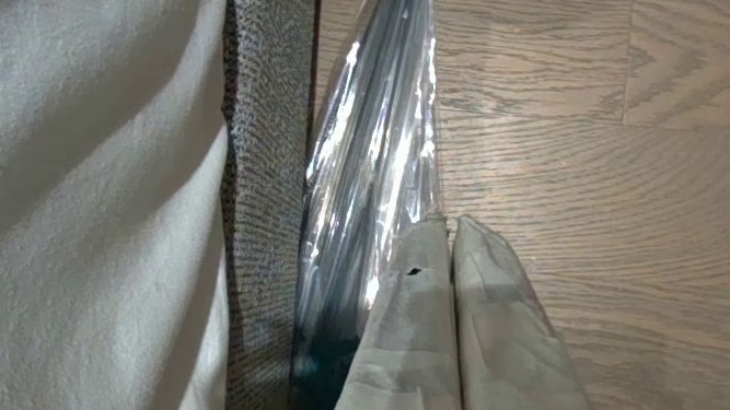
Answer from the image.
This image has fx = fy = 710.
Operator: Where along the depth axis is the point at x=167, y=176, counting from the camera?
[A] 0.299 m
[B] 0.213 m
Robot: [B] 0.213 m
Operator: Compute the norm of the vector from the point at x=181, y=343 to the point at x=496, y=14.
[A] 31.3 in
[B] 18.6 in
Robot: [B] 18.6 in
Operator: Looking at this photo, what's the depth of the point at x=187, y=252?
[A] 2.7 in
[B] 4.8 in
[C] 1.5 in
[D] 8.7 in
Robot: [D] 8.7 in
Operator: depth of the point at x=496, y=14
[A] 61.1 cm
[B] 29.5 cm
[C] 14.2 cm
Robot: [A] 61.1 cm
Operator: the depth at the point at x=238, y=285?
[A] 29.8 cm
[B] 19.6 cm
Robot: [A] 29.8 cm
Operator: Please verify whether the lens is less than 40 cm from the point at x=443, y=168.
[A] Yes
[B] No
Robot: [B] No
